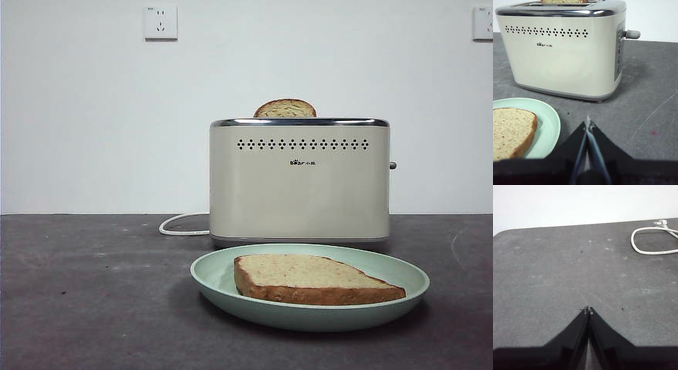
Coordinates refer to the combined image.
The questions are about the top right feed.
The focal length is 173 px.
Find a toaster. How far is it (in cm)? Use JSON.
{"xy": [563, 54], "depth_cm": 31.4}
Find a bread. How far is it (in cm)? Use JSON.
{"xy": [494, 134], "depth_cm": 26.7}
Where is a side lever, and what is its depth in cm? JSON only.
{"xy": [631, 34], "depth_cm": 35.1}
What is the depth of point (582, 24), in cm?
27.6
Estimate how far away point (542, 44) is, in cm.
31.8
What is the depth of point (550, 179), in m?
0.053
